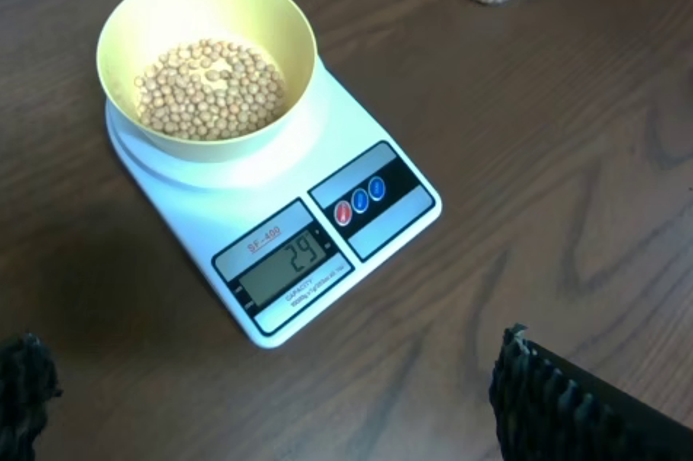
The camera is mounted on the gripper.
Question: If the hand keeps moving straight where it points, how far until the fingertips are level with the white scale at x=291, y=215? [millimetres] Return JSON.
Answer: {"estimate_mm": 184}

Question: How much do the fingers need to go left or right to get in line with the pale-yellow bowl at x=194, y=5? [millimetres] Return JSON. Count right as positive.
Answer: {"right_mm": -51}

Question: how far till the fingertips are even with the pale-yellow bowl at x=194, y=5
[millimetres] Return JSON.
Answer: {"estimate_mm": 241}

